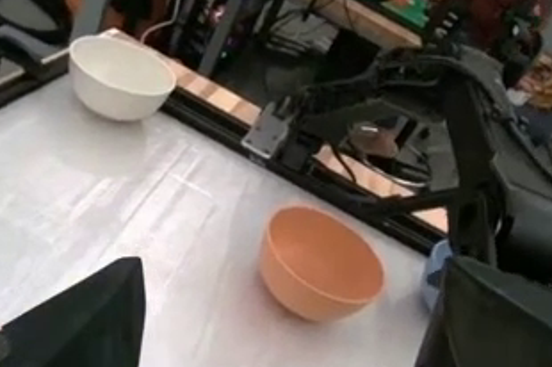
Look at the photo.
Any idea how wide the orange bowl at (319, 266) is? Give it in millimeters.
Around 150mm, I'd say.
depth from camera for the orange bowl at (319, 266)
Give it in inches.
Close to 28.0in.
